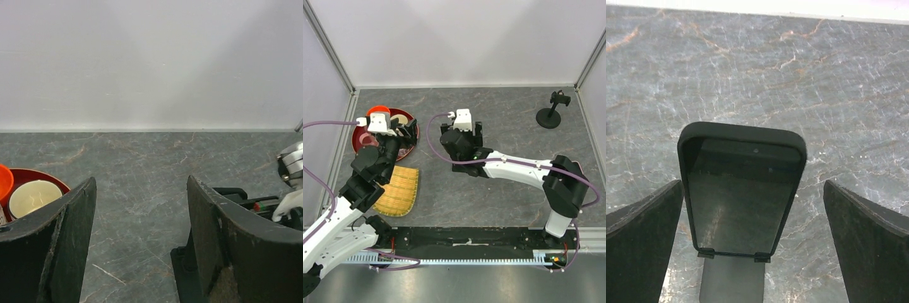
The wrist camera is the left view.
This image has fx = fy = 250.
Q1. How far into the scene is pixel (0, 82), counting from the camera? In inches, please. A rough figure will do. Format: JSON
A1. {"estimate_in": 23}

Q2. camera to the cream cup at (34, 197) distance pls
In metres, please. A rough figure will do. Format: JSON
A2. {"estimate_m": 0.41}

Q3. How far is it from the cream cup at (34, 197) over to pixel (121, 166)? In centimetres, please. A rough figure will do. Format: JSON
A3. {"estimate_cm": 25}

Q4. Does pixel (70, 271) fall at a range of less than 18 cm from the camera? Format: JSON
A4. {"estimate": true}

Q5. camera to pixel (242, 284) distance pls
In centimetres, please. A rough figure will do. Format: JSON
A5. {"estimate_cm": 7}

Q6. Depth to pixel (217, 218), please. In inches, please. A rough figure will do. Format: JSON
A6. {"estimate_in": 4}

